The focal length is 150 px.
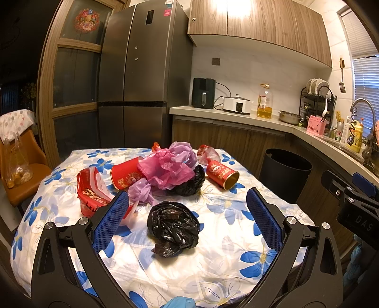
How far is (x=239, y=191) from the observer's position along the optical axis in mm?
390

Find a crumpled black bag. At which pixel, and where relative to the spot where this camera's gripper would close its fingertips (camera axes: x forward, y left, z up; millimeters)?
(174, 227), offset (79, 22, -90)

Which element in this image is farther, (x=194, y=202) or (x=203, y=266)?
(x=194, y=202)

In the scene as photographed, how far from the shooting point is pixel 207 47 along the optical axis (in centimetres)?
131.0

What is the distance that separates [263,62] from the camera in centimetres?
120.8

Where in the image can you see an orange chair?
[39,179]

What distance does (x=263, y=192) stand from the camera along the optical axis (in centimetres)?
38.7

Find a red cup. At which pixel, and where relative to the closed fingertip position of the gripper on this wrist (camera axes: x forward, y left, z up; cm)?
(126,174), offset (18.4, 14.5, -2.1)

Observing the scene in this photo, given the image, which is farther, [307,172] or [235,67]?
[235,67]

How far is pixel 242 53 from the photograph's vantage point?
1.24m

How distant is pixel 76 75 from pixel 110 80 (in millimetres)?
365

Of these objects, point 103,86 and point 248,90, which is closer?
point 103,86

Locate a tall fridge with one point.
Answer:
(142, 78)

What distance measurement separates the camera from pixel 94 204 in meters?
0.19

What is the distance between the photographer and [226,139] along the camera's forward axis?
1057 mm

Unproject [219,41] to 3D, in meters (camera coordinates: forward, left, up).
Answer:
(1.115, -0.319, 1.088)

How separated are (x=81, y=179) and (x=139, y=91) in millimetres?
914

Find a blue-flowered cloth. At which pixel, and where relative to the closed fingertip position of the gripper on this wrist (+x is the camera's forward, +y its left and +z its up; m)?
[227, 265], offset (0.057, -0.070, -0.167)

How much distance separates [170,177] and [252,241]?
231mm

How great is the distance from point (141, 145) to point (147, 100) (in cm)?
36.0

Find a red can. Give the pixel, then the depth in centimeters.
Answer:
(221, 174), 37.5 centimeters

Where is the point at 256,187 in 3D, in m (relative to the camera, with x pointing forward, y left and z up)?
(0.421, -0.222, -0.117)

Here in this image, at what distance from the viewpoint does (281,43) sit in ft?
2.66
